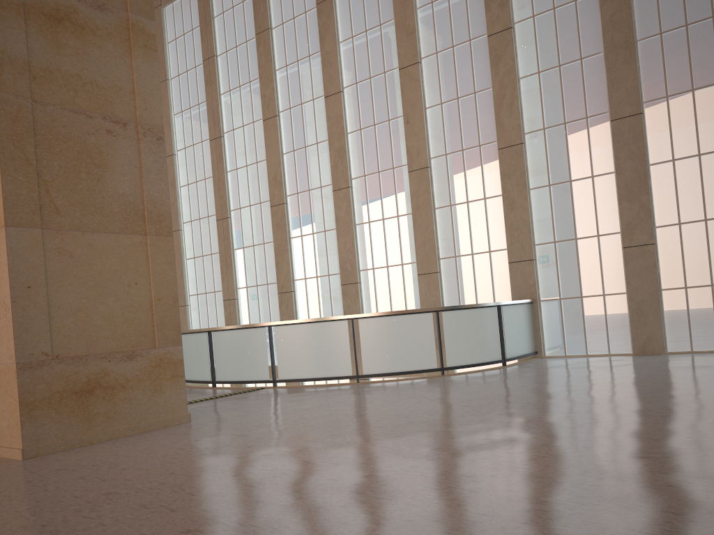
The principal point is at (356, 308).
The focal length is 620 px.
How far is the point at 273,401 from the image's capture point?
13.6 metres

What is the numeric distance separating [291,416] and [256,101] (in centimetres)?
1775

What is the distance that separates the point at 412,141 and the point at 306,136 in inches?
195

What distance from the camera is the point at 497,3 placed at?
18.7m

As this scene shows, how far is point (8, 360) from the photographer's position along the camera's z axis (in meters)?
9.40

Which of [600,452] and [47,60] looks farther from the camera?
[47,60]

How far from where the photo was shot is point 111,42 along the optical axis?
36.2 feet

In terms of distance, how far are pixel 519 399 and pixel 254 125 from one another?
1856 centimetres

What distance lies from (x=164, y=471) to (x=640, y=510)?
17.7 feet

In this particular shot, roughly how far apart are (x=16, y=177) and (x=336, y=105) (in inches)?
586

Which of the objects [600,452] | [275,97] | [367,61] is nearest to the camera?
[600,452]

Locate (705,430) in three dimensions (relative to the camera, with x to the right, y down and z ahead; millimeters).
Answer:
(4091, 1437, 7247)

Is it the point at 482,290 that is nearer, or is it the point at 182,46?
the point at 482,290

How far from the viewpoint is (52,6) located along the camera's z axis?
10.2 m

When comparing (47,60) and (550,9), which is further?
(550,9)

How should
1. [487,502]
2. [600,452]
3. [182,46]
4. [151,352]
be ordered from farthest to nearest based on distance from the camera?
[182,46]
[151,352]
[600,452]
[487,502]

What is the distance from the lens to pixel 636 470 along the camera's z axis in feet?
19.2

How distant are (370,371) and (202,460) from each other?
809 centimetres

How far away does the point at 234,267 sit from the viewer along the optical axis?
26398 mm

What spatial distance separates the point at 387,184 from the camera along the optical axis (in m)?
21.6

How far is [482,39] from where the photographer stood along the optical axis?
1921 centimetres

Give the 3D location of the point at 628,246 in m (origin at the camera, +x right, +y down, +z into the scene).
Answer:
(7.37, -1.66, 16.75)

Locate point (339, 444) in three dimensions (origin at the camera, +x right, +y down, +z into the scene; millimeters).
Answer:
(-240, 1841, 8335)
